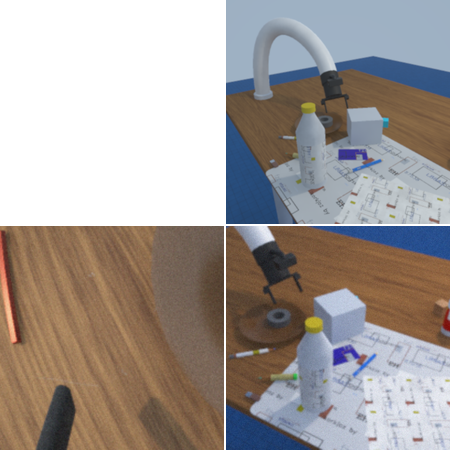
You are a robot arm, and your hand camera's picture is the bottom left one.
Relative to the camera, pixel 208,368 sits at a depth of 0.116 meters.
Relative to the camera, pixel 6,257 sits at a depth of 0.167 meters.
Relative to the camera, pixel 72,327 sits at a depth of 0.155 meters.
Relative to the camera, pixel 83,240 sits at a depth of 0.157 meters.
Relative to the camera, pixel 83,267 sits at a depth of 0.156 meters.
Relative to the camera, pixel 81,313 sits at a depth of 0.154 meters.
